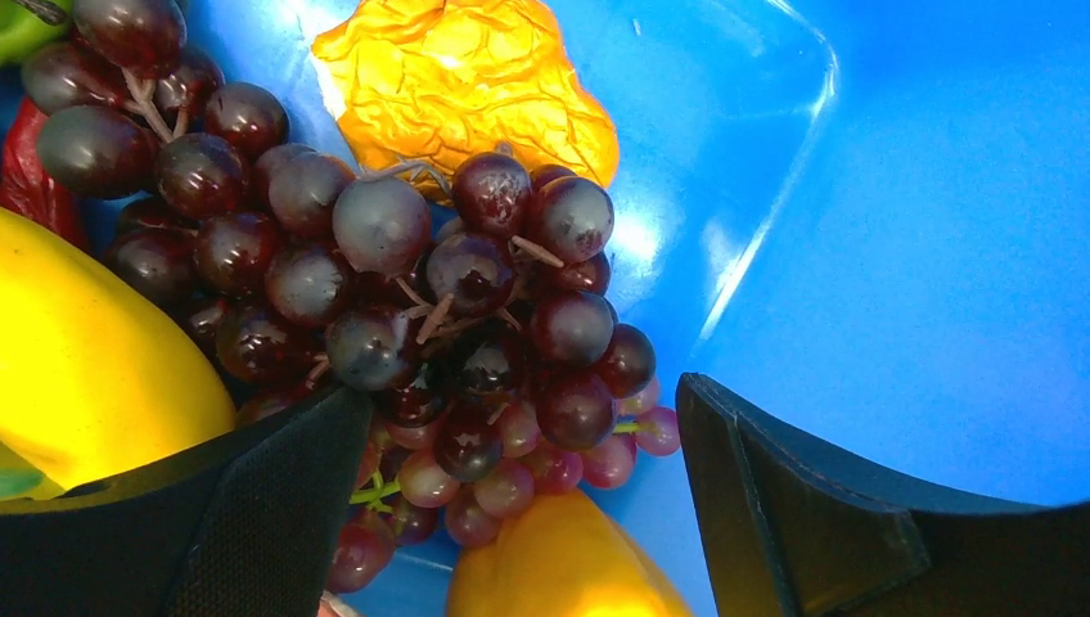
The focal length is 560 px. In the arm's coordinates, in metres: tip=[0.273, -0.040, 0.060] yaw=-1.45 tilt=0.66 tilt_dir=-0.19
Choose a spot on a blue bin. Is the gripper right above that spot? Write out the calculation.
Blue bin: pixel (850, 189)
Where the gripper would land: (522, 384)
Offset right in the image ≈ 0.116 m
Offset up in the image ≈ 0.049 m
Image right, in the arm's axes = (cos(yaw), sin(yaw)) = (cos(-1.45), sin(-1.45)) = (0.121, -0.993)
Image up, in the arm's axes = (-sin(yaw), cos(yaw)) = (0.993, 0.121)
Move = offset right * image right + offset up * image up = 0.116 * (0.121, -0.993) + 0.049 * (0.993, 0.121) = (0.063, -0.109) m
Goal = tip + move = (0.273, -0.040) + (0.063, -0.109) = (0.336, -0.149) m
Length of the move = sqrt(0.063^2 + (-0.109)^2) = 0.126 m
Lined up (within 0.02 m)? 0.126 >= 0.02, so no
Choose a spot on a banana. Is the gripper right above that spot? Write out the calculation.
Banana: pixel (115, 395)
Where the gripper would land: (522, 384)
Offset right in the image ≈ -0.083 m
Offset up in the image ≈ 0.014 m
Image right, in the arm's axes = (cos(yaw), sin(yaw)) = (cos(-1.45), sin(-1.45)) = (0.121, -0.993)
Image up, in the arm's axes = (-sin(yaw), cos(yaw)) = (0.993, 0.121)
Move = offset right * image right + offset up * image up = -0.083 * (0.121, -0.993) + 0.014 * (0.993, 0.121) = (0.004, 0.084) m
Goal = tip + move = (0.273, -0.040) + (0.004, 0.084) = (0.277, 0.044) m
Length of the move = sqrt(0.004^2 + 0.084^2) = 0.084 m
Lined up (within 0.02 m)? 0.084 >= 0.02, so no
